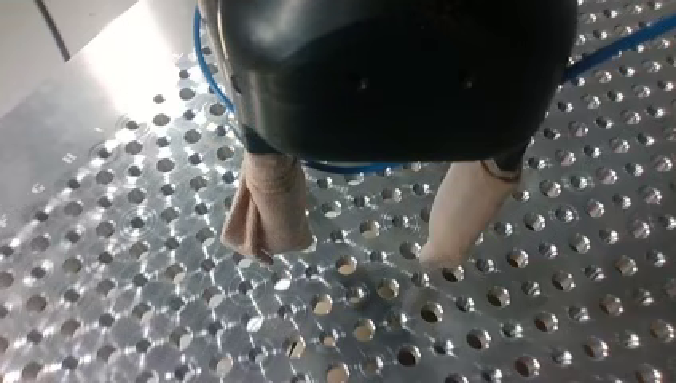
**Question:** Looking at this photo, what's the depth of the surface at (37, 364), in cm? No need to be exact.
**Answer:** 19 cm

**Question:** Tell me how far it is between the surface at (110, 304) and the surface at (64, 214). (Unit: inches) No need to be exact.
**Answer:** 2 in

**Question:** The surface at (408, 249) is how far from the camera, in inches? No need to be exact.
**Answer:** 8 in

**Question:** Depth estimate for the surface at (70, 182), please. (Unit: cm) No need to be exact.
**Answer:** 23 cm

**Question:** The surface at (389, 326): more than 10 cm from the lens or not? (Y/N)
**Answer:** Y

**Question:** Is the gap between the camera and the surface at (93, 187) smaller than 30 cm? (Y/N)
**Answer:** Y

